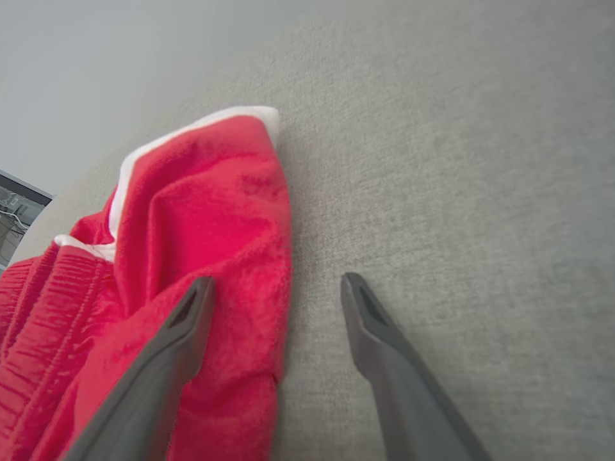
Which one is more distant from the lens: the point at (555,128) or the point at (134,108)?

The point at (134,108)

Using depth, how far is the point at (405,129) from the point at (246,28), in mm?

About 505mm

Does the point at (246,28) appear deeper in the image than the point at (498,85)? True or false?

True

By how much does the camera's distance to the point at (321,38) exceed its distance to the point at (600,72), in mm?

About 92mm

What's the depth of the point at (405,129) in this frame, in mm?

About 103mm

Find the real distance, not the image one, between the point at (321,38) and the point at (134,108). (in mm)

About 602mm

